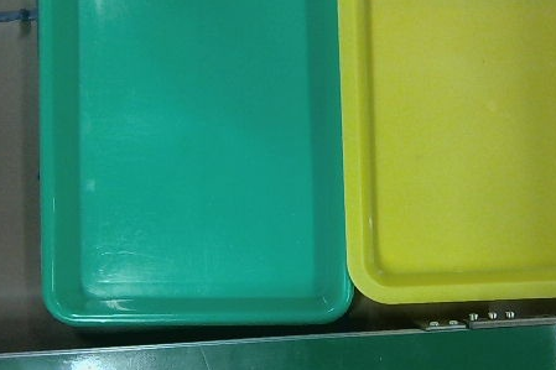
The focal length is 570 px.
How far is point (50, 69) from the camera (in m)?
0.466
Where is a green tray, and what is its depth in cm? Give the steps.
Position in the image: (193, 203)
Edge pixels: (41, 152), (339, 148)
Size in pixels = √((339 - 41)² + (152 - 148)²) = 298 px
Physical size ≈ 24.5 cm
Distance = focal length · physical size / size in pixels = 570 · 24.5 / 298 = 46.9 cm
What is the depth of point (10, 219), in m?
0.489
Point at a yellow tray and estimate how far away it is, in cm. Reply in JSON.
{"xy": [499, 95], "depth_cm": 50.4}
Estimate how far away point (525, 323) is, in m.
0.440
